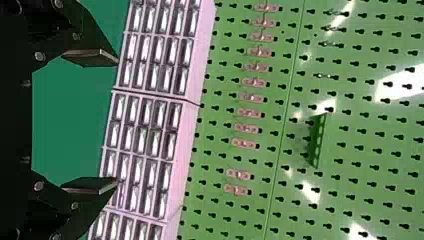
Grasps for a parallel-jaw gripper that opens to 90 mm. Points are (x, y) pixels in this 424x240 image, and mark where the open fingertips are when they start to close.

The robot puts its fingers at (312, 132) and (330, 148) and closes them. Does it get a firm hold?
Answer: Yes

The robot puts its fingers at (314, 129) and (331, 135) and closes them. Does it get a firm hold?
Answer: Yes

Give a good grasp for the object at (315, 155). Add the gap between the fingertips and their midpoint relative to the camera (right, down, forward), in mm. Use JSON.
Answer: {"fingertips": [[311, 137], [332, 144]], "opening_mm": 62, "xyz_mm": [313, 54, 618]}

